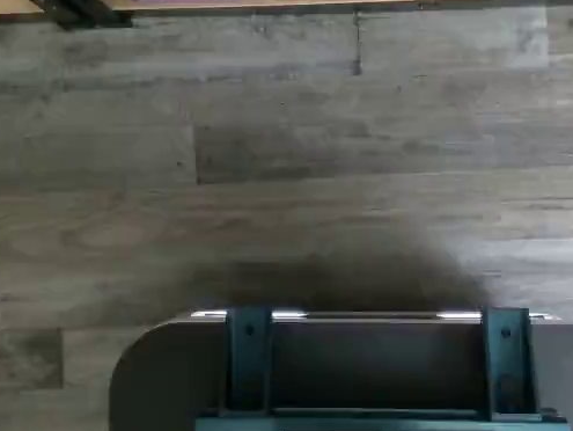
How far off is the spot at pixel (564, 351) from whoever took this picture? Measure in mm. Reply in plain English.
The spot at pixel (564, 351) appears at a camera distance of 652 mm.
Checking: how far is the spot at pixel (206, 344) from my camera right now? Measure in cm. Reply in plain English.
The camera is separated from the spot at pixel (206, 344) by 66.6 cm.
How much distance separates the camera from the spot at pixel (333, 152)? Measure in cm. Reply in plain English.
The distance between the lens and the spot at pixel (333, 152) is 98.7 cm.
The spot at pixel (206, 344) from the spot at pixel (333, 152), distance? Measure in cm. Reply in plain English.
The estimated distance from the spot at pixel (333, 152) to the spot at pixel (206, 344) is 41.1 cm.
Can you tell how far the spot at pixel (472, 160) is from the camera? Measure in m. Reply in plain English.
The distance from the camera to the spot at pixel (472, 160) is 0.971 m.
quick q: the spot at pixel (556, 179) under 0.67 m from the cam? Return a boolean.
False
